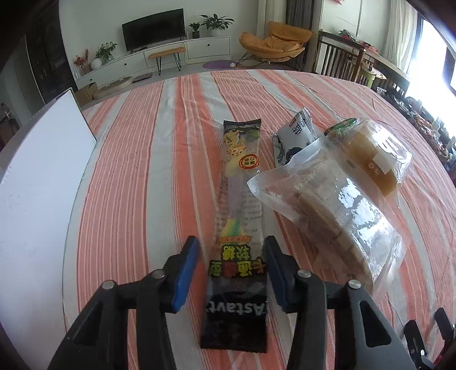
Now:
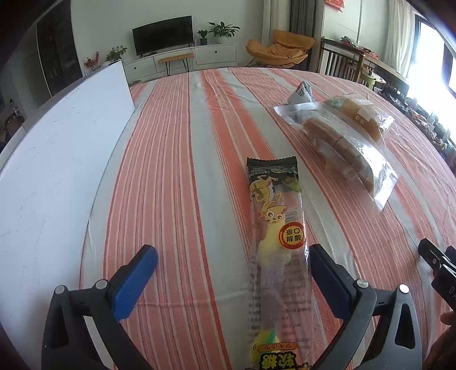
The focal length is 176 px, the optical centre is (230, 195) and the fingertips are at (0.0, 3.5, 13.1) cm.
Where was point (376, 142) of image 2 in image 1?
[388, 198]
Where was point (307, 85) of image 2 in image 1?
[306, 115]
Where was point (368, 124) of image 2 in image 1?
[384, 178]
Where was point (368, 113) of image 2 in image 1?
[387, 161]
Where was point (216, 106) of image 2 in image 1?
[182, 143]
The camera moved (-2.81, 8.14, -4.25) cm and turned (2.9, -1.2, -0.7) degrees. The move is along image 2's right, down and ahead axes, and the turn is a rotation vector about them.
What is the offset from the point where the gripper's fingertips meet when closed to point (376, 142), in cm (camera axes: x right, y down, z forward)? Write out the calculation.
Same point in image 1: (388, 198)
Lens distortion: too large to triangulate
Estimated depth ~ 16.0 cm
Right of the camera ~ 18.9 cm
Down from the camera ~ -6.9 cm
From the fingertips = (right, down, depth) - fingertips = (18.9, -6.9, 16.0) - (0.0, 3.5, 13.1) = (18.9, -10.4, 2.9) cm
Would closing now pinch that exact spot? no
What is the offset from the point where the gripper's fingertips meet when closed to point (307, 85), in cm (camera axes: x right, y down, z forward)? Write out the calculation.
Same point in image 1: (306, 115)
Lens distortion: too large to triangulate
Estimated depth ~ 18.1 cm
Right of the camera ~ 10.1 cm
Down from the camera ~ -14.5 cm
From the fingertips = (right, down, depth) - fingertips = (10.1, -14.5, 18.1) - (0.0, 3.5, 13.1) = (10.1, -18.0, 5.0) cm
Would closing now pinch that exact spot? no
